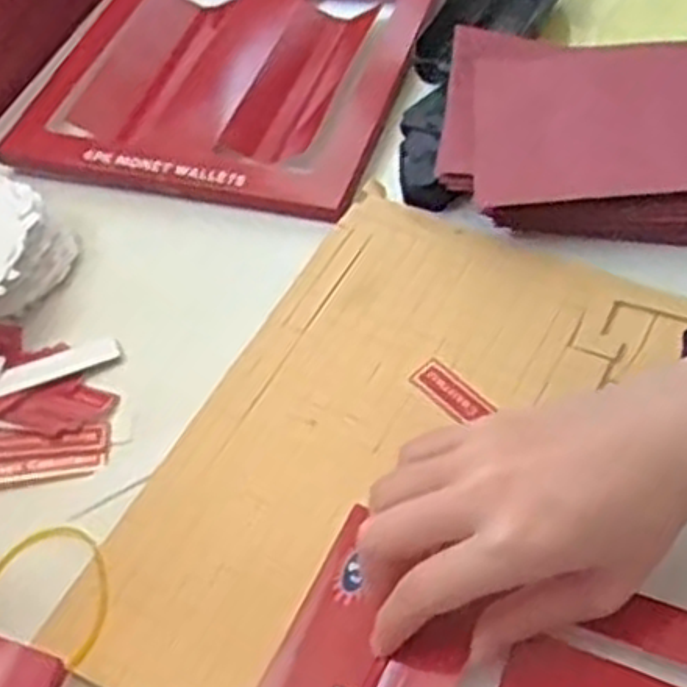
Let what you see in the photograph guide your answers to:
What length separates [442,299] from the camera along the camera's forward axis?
46.5cm

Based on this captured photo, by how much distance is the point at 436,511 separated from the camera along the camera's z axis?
33.7 cm

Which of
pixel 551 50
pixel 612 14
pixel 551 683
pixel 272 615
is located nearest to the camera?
pixel 551 683

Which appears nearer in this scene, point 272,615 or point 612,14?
point 272,615

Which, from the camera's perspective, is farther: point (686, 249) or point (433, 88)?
point (433, 88)

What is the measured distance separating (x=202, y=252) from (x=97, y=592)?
184 millimetres

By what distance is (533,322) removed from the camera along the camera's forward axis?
17.62 inches

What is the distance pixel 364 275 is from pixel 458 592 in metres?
0.193

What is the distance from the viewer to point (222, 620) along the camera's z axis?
0.397m

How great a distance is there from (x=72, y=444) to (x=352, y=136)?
0.691ft

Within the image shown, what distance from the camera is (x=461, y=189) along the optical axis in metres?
0.481

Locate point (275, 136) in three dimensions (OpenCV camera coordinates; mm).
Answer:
(-41, -127, 637)

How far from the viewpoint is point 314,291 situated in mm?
483

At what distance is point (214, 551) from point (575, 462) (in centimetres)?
16.0

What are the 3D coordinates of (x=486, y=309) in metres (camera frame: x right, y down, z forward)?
(0.065, -0.015, 0.456)

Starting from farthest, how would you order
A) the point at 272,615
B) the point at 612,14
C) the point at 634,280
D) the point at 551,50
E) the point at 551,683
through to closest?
the point at 612,14
the point at 551,50
the point at 634,280
the point at 272,615
the point at 551,683

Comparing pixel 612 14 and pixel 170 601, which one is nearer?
pixel 170 601

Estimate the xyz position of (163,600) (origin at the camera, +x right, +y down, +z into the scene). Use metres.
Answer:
(-0.071, 0.101, 0.407)

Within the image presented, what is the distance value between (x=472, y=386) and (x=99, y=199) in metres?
0.231

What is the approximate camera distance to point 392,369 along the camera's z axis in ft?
1.485

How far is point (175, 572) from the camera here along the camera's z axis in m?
0.413

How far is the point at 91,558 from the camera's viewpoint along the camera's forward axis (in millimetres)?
422

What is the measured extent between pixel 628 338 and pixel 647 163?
0.392 feet
